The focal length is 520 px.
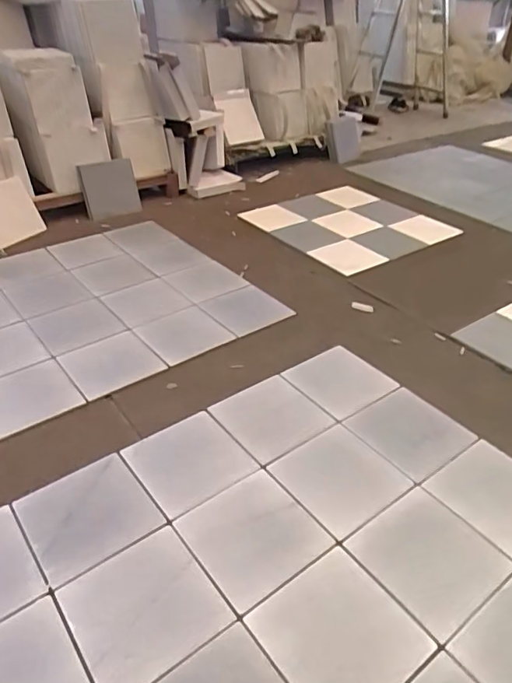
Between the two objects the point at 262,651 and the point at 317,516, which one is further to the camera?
the point at 317,516

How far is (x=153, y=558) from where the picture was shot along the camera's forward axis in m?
1.300

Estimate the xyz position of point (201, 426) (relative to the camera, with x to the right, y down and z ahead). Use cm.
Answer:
(-17.7, 27.5, 168.2)

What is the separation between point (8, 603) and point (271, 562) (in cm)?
62.7

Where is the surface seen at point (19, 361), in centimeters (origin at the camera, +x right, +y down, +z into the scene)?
(-89.0, 7.5, 196.1)

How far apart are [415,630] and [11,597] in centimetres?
93.8

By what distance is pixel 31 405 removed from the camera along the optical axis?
5.827 ft

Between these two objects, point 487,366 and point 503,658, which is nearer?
point 503,658

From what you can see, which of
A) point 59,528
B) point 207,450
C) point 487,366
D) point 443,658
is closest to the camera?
point 443,658

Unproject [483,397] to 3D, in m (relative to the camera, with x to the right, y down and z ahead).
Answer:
(0.852, 0.208, 1.947)

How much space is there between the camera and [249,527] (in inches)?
54.88

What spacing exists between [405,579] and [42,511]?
37.96 inches

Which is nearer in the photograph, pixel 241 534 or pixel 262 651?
pixel 262 651

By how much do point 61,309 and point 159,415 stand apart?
871 mm

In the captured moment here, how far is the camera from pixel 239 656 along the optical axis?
3.648ft

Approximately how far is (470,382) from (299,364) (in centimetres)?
66.6

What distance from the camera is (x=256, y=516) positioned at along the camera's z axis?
55.73 inches

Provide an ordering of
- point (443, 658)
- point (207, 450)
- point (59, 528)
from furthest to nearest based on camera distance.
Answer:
point (207, 450)
point (59, 528)
point (443, 658)

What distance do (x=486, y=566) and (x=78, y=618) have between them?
992 mm

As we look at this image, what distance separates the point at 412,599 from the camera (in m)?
1.224

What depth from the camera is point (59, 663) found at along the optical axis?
3.652 feet

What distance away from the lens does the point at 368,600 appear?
122.0 cm

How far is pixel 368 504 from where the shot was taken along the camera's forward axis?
143.4 centimetres
